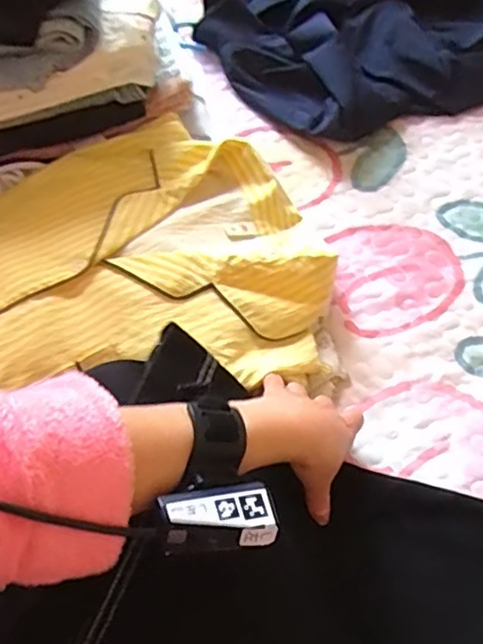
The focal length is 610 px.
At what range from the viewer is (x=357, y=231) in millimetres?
680

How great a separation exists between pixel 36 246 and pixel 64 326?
9.3cm

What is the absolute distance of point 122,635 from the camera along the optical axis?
0.400 m

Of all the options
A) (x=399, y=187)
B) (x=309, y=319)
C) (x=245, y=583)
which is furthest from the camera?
(x=399, y=187)

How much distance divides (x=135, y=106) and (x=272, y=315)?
0.934 feet

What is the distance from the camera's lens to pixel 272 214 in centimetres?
65.1

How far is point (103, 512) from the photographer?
1.038 feet

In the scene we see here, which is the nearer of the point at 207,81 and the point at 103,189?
the point at 103,189

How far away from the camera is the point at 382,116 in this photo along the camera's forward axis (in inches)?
29.11

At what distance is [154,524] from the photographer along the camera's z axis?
1.078ft

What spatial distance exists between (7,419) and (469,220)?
545mm

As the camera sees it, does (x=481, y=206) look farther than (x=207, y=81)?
No

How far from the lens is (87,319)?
21.49 inches

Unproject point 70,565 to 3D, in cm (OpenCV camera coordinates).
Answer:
(-9.3, 13.3, 31.6)

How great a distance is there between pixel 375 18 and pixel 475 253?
0.335m

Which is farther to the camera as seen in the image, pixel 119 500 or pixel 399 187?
pixel 399 187

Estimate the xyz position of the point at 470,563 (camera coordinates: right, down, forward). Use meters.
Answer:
(0.177, 0.189, 0.461)

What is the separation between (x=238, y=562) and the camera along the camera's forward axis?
0.444 meters

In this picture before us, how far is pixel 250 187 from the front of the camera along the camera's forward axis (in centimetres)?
65.1

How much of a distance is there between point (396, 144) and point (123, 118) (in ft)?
1.017

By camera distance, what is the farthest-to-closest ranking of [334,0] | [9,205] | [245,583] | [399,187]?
[334,0] → [399,187] → [9,205] → [245,583]

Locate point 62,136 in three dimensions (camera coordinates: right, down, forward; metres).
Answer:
(-0.190, -0.189, 0.672)

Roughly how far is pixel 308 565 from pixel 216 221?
338 mm
